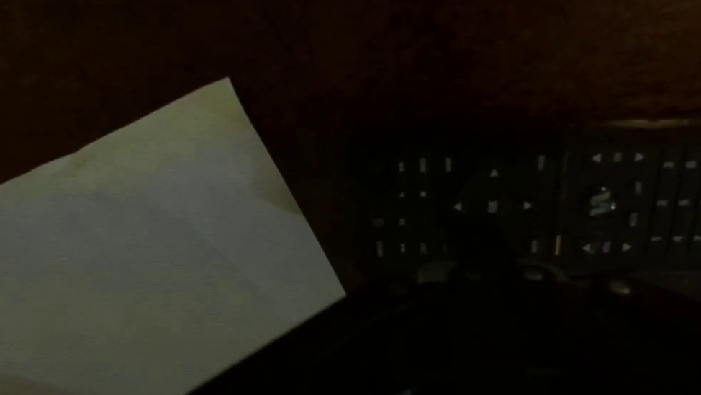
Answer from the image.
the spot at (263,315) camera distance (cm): 24.3
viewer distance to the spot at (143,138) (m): 0.213
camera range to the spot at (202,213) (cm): 22.5
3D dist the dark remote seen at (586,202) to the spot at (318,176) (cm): 10.1
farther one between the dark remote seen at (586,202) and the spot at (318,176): spot at (318,176)
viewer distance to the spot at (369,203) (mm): 190
